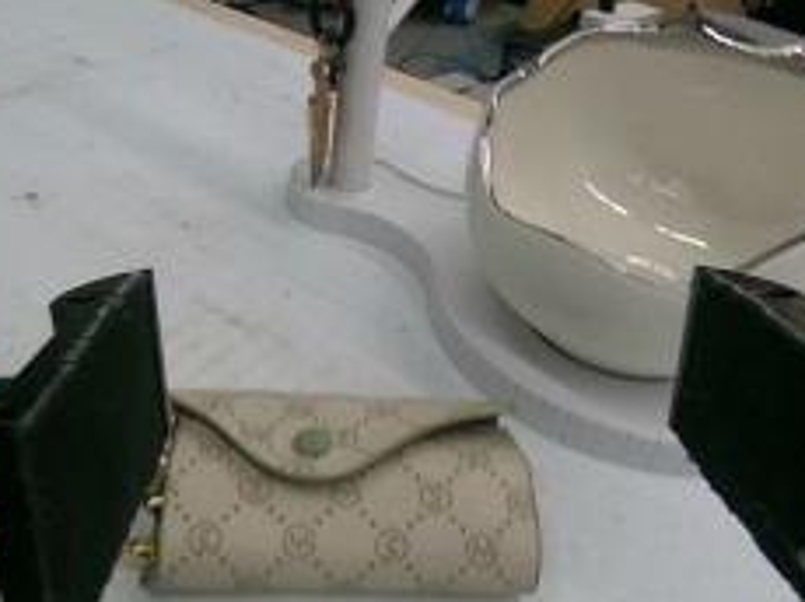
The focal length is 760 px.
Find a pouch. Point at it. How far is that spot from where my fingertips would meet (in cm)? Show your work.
Where the fingertips would meet: at (419, 404), depth ≈ 11.2 cm
Pouch: at (348, 498), depth ≈ 20.2 cm
Forward = object depth - fingertip depth = 20.2 - 11.2 = 9.0 cm
Right of the fingertips ≈ -1.2 cm
Down from the fingertips ≈ 3.0 cm
Total distance = √(forward² + right² + down²) = √(9.0² + (-1.2)² + 3.0²) = 9.6 cm
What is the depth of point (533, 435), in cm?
26.3
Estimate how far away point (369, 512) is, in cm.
20.1
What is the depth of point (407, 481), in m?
0.207
